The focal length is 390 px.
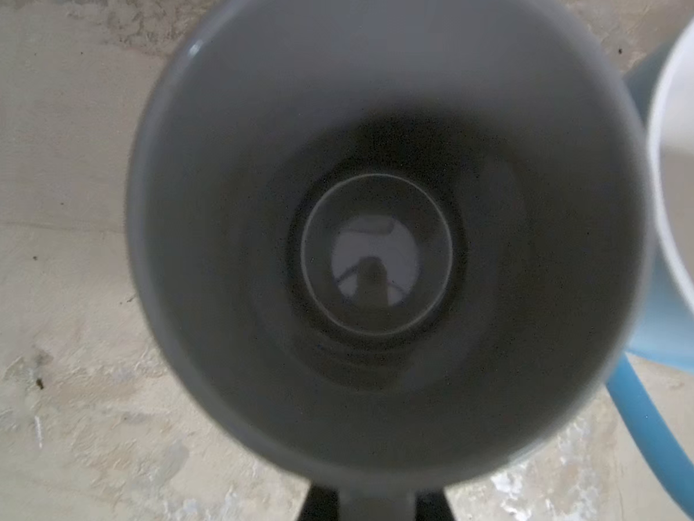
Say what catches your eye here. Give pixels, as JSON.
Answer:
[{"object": "grey mug", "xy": [386, 205]}]

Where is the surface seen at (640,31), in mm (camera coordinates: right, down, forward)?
(141, -103, 169)

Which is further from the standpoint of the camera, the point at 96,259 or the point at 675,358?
the point at 96,259

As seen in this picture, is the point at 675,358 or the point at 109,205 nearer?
the point at 675,358

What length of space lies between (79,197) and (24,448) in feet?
0.32

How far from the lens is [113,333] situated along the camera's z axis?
0.18m

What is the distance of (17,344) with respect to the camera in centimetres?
17.9

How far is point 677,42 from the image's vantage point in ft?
0.21

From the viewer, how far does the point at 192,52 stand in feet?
0.20

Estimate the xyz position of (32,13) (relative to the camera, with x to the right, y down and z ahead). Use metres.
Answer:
(-0.142, -0.106, 0.187)

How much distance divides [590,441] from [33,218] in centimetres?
25.6

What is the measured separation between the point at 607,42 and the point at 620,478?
0.604 feet

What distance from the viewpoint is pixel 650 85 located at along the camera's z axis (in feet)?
0.22

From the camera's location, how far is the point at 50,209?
0.18 meters

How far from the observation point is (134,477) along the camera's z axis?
0.17 m

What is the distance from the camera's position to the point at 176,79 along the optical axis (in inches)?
2.46

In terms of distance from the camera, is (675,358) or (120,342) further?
(120,342)

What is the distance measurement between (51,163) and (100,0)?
7.4 centimetres
